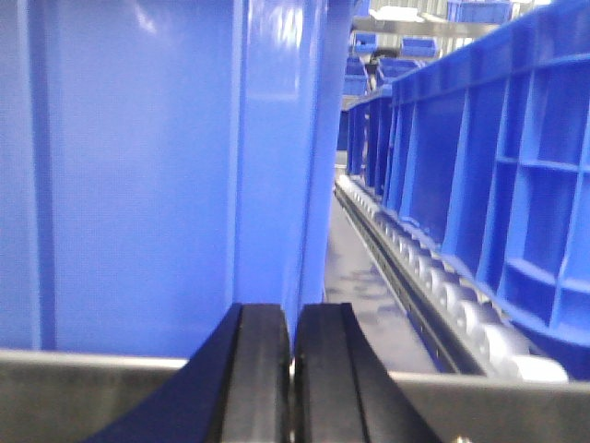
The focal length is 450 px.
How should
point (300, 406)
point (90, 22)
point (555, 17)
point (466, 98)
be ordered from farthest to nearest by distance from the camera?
1. point (466, 98)
2. point (555, 17)
3. point (90, 22)
4. point (300, 406)

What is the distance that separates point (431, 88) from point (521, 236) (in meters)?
0.213

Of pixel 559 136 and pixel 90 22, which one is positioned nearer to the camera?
pixel 90 22

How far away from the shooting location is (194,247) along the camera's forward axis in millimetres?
198

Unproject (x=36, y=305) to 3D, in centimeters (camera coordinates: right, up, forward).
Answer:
(-10.7, -4.5, 19.7)

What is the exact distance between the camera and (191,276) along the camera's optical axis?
0.662ft

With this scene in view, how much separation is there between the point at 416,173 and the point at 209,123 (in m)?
0.331

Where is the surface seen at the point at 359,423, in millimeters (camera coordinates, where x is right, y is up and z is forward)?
(11, -32, 67)

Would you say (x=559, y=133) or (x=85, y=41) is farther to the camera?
(x=559, y=133)

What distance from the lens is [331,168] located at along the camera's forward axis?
206 millimetres

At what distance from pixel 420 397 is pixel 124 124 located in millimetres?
172

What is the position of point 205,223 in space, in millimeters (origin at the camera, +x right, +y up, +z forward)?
(-34, -10, 194)

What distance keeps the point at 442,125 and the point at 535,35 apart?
6.61 inches

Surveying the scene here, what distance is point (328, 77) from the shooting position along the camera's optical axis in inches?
7.94

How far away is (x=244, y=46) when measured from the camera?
0.575 feet

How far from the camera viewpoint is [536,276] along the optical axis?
9.44 inches

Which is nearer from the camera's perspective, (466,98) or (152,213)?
(152,213)

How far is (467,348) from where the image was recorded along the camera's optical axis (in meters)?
0.286

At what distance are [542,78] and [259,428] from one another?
24.4cm

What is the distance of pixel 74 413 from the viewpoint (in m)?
0.199

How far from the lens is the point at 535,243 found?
24.8 cm

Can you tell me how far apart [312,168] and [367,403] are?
137mm

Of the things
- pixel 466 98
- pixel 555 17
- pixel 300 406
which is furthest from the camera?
pixel 466 98
